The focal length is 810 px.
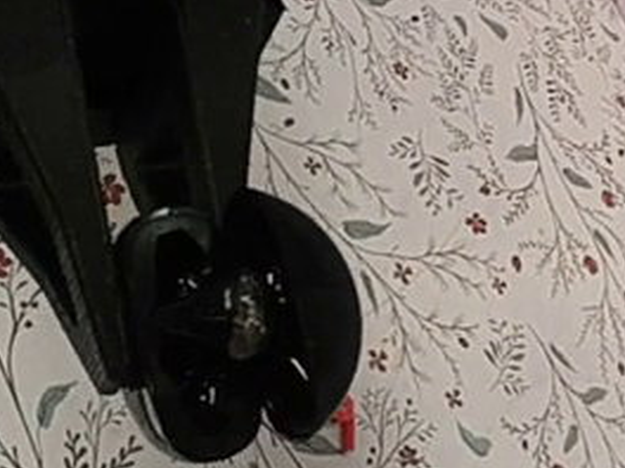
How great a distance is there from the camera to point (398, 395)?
0.454 metres

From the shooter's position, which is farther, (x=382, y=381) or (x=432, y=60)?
(x=432, y=60)

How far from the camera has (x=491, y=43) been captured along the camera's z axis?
2.131 ft

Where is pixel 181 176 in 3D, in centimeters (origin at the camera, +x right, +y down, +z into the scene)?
(-2.7, -1.2, 16.7)

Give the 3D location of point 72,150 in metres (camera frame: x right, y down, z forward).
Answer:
(-0.044, -0.015, 0.144)

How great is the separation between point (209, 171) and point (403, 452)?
0.322m

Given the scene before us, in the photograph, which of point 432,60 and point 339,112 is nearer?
point 339,112

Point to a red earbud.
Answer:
[346,421]

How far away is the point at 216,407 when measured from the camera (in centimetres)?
14.4

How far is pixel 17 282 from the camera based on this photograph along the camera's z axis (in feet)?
1.256

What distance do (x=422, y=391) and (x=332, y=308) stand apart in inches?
13.25

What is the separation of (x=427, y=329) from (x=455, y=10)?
0.296 meters

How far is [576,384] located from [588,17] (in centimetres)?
39.3

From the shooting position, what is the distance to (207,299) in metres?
0.141

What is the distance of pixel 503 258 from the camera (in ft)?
1.768

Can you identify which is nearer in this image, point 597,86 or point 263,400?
point 263,400

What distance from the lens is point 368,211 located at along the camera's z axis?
50.6 cm

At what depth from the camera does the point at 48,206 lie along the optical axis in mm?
143
